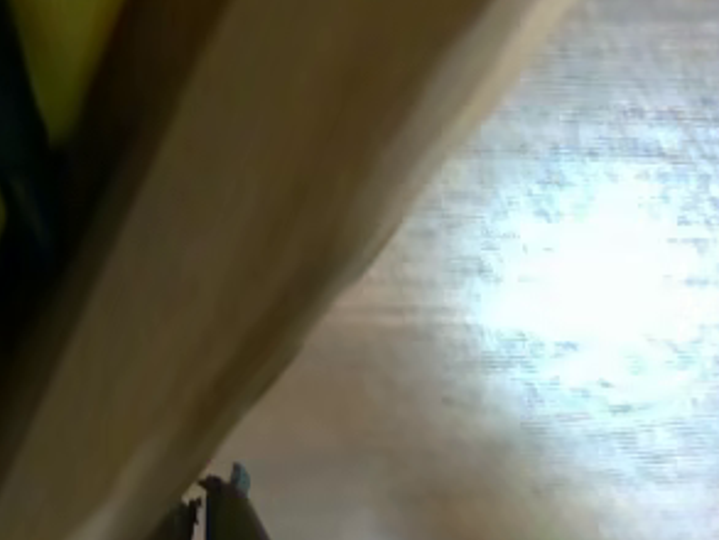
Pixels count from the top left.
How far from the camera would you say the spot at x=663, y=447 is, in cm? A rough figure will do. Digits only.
20

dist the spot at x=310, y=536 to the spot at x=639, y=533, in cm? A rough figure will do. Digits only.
8

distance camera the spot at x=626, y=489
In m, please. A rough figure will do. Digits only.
0.21

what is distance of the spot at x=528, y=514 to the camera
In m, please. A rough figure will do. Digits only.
0.21

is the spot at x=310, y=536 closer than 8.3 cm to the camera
No

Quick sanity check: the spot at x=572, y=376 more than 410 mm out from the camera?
No

